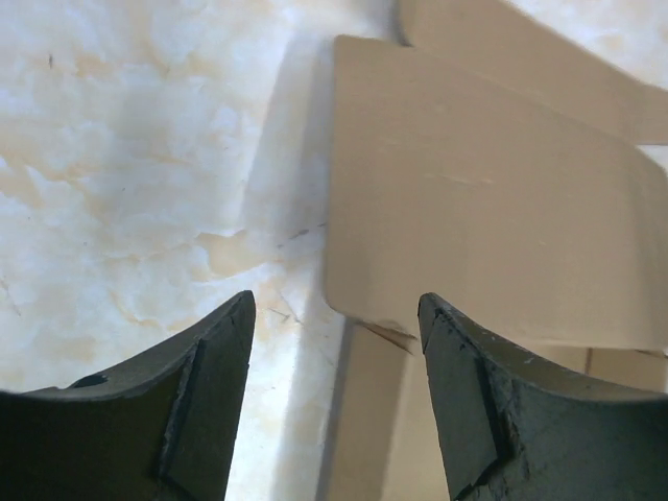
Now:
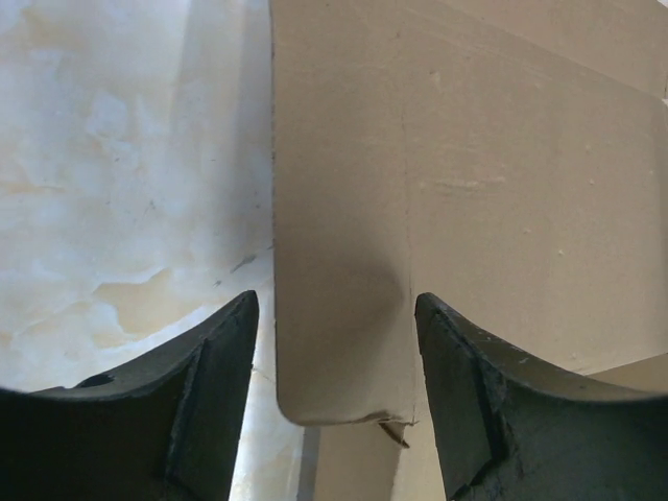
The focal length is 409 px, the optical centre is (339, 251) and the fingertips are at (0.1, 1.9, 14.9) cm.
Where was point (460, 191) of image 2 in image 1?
[458, 185]
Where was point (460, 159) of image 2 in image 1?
[458, 163]
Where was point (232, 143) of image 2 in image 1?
[300, 146]
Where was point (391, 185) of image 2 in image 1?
[408, 174]
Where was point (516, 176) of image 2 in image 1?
[503, 182]
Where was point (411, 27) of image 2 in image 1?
[425, 75]
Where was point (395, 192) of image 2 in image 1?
[411, 180]
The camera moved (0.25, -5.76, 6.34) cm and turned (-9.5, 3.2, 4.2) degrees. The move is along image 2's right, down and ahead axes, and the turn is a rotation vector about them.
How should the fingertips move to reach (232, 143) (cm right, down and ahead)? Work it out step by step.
Same point in image 1: (300, 146)
Lens distortion: small
Without the rotation = (300, 146) rotated by (9.5, -3.2, -4.2) degrees = (263, 73)
Shift in y = 73 − 143 = -70 px
Pixels from centre = 73 − 251 = -178 px
Depth = (focal length × move down − pixels from centre × move ahead) ÷ shift = (409 × (-5.76) − (-178) × 6.34) ÷ (-70) = (-2355.84 − (-1128.52)) ÷ (-70) = -1227.32 ÷ (-70) = 17.5 cm
Right of the camera = (x − centre x) × depth ÷ focal length = (232 − 339) × 17.5 ÷ 409 = -4.6 cm
Down from the camera = (y − centre y) × depth ÷ focal length = (143 − 251) × 17.5 ÷ 409 = -4.6 cm
From the fingertips = (right, down, depth) − fingertips = (-4.6, -4.6, 17.5) − (0.1, 1.9, 14.9) = (-4.7, -6.5, 2.6) cm
Would closing now pinch that exact spot? no
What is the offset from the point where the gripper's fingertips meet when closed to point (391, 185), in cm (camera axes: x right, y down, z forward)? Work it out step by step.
Same point in image 1: (408, 174)
Lens distortion: small
Without the rotation = (408, 174) rotated by (9.5, -3.2, -4.2) degrees = (379, 97)
Shift in y = 97 − 185 = -88 px
Pixels from centre = 97 − 251 = -154 px
Depth = (focal length × move down − pixels from centre × move ahead) ÷ shift = (409 × (-5.76) − (-154) × 6.34) ÷ (-88) = (-2355.84 − (-976.36)) ÷ (-88) = -1379.48 ÷ (-88) = 15.7 cm
Right of the camera = (x − centre x) × depth ÷ focal length = (391 − 339) × 15.7 ÷ 409 = 2.0 cm
Down from the camera = (y − centre y) × depth ÷ focal length = (185 − 251) × 15.7 ÷ 409 = -2.5 cm
From the fingertips = (right, down, depth) − fingertips = (2.0, -2.5, 15.7) − (0.1, 1.9, 14.9) = (1.9, -4.4, 0.8) cm
Would closing now pinch that exact spot? no
